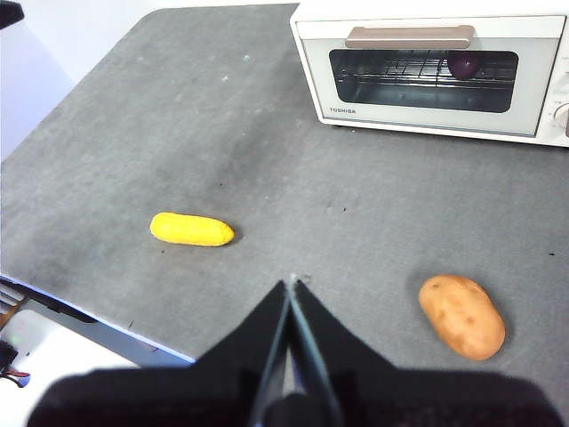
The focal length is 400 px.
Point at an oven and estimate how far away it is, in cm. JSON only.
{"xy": [435, 67], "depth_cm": 48.0}
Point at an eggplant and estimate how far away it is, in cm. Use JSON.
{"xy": [461, 63], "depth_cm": 46.2}
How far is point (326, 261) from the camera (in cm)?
51.8
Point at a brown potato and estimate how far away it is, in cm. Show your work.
Position in the image: (461, 316)
Opposite edges: (436, 332), (490, 298)
Size in pixels = sqrt((490 - 436)^2 + (332 - 298)^2) = 64 px
Real size: about 6.2 cm
Depth = focal length * real size / size in pixels = 400 * 6.2 / 64 = 38.8 cm
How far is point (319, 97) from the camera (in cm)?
59.0
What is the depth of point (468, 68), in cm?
46.3
